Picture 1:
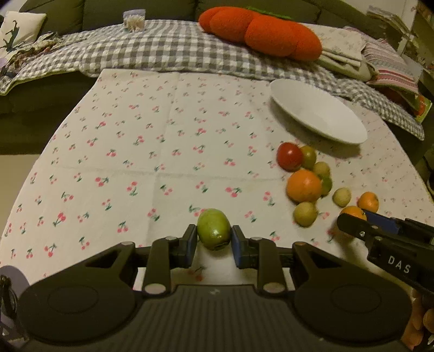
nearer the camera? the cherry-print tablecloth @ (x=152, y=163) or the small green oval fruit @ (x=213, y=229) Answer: Going with the small green oval fruit.
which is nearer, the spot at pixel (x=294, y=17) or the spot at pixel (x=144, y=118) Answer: The spot at pixel (x=144, y=118), by the look of it.
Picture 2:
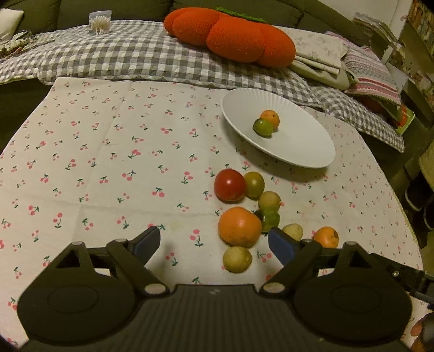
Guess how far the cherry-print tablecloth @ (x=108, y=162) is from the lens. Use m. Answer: 0.226 meters, roughly.
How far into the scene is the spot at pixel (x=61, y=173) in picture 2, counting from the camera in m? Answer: Close to 0.196 meters.
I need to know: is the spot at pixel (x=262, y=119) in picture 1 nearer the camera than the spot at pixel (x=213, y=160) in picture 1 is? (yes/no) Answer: No.
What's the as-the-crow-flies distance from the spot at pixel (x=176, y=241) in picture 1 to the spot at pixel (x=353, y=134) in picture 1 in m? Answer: About 0.368 meters apart.
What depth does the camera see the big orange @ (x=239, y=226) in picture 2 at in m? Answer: Somewhere near 0.180 meters.
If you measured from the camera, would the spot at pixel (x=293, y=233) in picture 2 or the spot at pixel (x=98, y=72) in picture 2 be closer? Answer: That's the spot at pixel (x=293, y=233) in picture 2.
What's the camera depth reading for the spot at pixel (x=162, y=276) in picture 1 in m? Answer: Close to 0.069 meters.
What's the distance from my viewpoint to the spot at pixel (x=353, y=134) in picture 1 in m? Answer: It's about 0.309 meters away.
